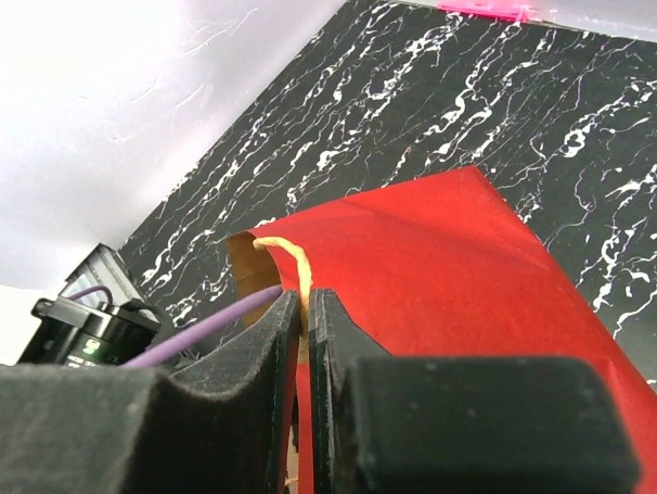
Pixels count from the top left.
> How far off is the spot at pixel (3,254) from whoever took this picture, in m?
0.707 meters
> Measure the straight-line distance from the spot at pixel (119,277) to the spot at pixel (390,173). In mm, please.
507 millimeters
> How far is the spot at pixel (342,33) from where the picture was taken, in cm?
82.8 centimeters
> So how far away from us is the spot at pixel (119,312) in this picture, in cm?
29.9 centimeters
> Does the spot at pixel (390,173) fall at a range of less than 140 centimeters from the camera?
Yes
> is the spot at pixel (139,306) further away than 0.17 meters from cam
Yes
